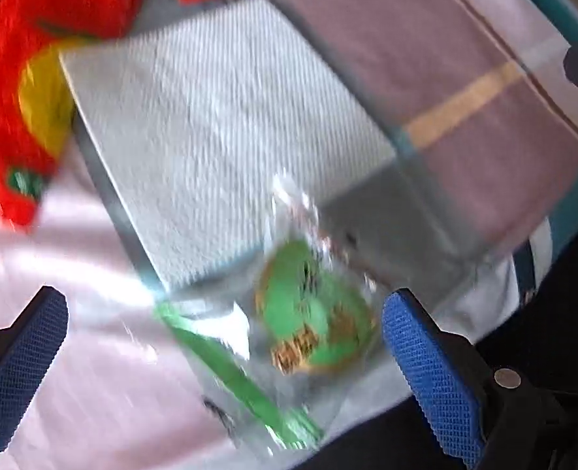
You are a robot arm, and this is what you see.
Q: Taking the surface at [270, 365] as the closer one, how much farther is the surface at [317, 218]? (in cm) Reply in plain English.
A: Roughly 5.4 centimeters.
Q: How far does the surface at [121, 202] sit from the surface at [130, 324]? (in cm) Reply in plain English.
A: Somewhere around 5.6 centimeters.
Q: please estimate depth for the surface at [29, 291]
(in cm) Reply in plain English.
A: Roughly 15.4 centimeters.
